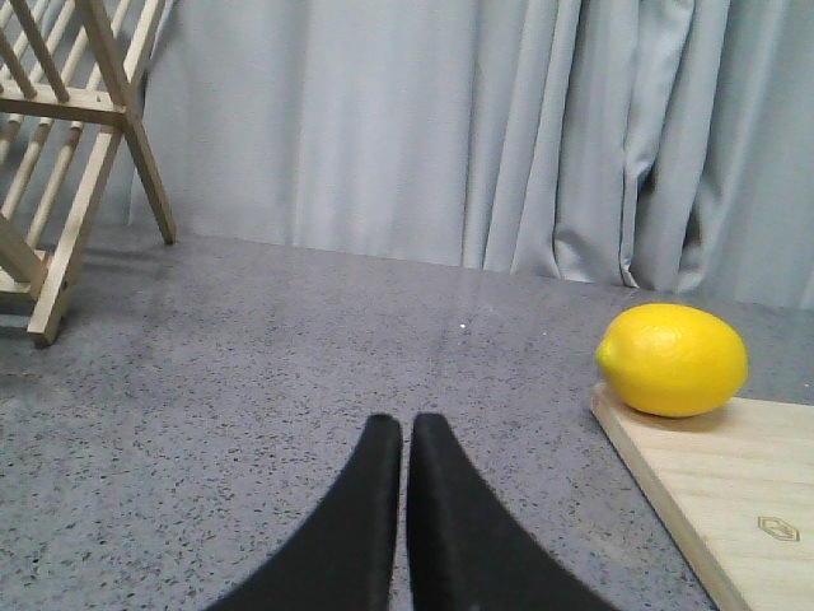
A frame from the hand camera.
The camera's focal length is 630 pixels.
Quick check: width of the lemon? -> About 8.3cm
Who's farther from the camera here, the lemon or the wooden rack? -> The wooden rack
